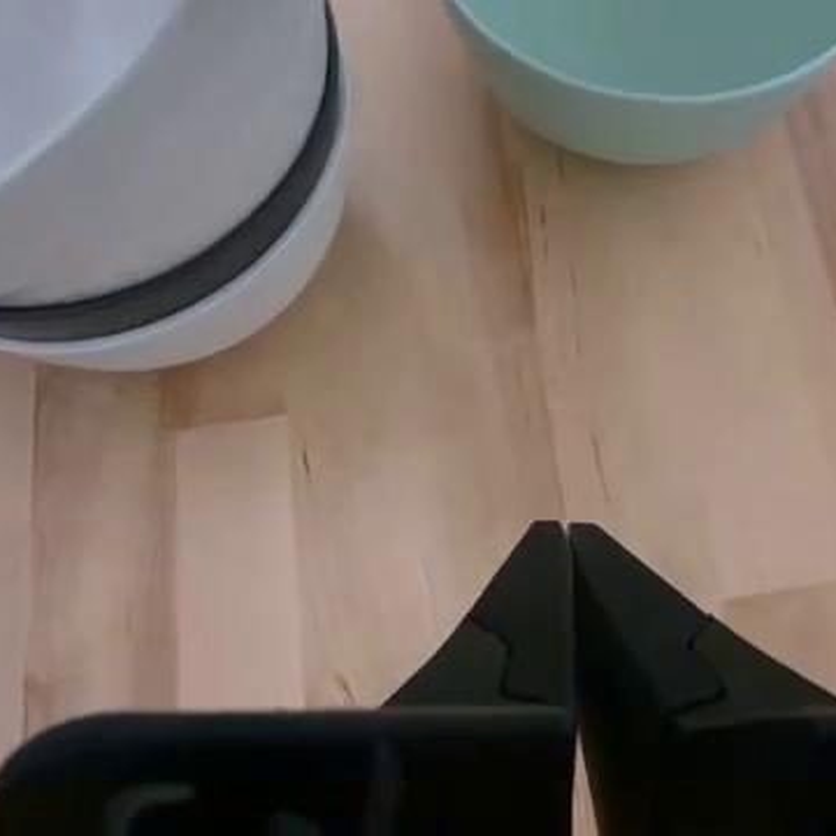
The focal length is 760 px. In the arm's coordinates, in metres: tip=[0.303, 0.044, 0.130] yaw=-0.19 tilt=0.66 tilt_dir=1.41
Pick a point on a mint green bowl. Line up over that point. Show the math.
Mint green bowl: pixel (591, 49)
Going straight down, the gripper lands at: (549, 610)
Offset right in the image ≈ 0.020 m
Offset up in the image ≈ 0.210 m
Image right, in the arm's axes = (cos(yaw), sin(yaw)) = (cos(-0.19), sin(-0.19)) = (0.982, -0.189)
Image up, in the arm's axes = (-sin(yaw), cos(yaw)) = (0.189, 0.982)
Move = offset right × image right + offset up × image up = 0.020 × (0.982, -0.189) + 0.210 × (0.189, 0.982) = (0.059, 0.202) m
Target = tip + move = (0.303, 0.044) + (0.059, 0.202) = (0.362, 0.246) m
Distance to move = √(0.059² + 0.202²) = 0.210 m
Lined up to begin with (within 0.02 m)? 0.210 ≥ 0.02, so no
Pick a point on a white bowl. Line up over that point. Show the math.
White bowl: pixel (131, 103)
Going straight down, the gripper lands at: (549, 610)
Offset right in the image ≈ -0.090 m
Offset up in the image ≈ 0.097 m
Image right, in the arm's axes = (cos(yaw), sin(yaw)) = (cos(-0.19), sin(-0.19)) = (0.982, -0.189)
Image up, in the arm's axes = (-sin(yaw), cos(yaw)) = (0.189, 0.982)
Move = offset right × image right + offset up × image up = -0.090 × (0.982, -0.189) + 0.097 × (0.189, 0.982) = (-0.070, 0.112) m
Target = tip + move = (0.303, 0.044) + (-0.070, 0.112) = (0.233, 0.156) m
Distance to move = √((-0.070)² + 0.112²) = 0.132 m
Lined up to begin with (within 0.02 m)? 0.132 ≥ 0.02, so no
